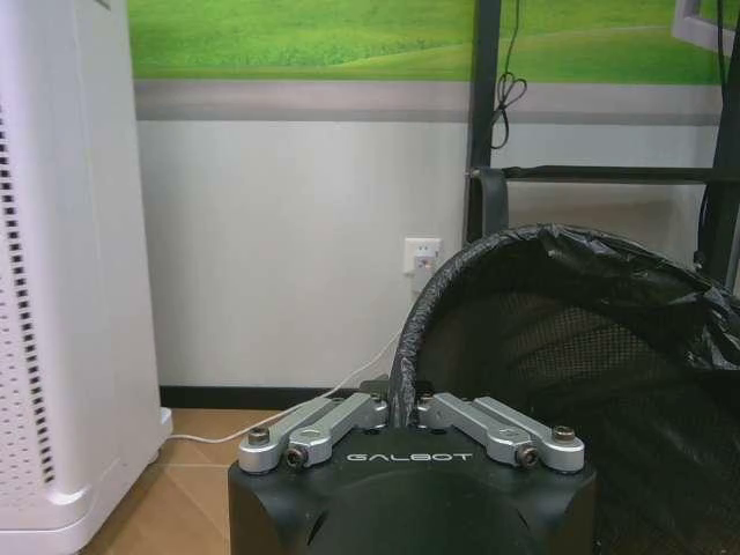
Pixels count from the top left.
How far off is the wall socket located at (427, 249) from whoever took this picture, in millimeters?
It's 1052 millimeters away.
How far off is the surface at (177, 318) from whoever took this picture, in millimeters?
It's 1096 millimeters away.
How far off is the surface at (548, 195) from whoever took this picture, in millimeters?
It's 1034 millimeters away.
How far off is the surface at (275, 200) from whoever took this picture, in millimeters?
It's 1037 millimeters away.
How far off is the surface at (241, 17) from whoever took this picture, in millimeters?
It's 954 millimeters away.
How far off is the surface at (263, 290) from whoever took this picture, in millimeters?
It's 1083 millimeters away.
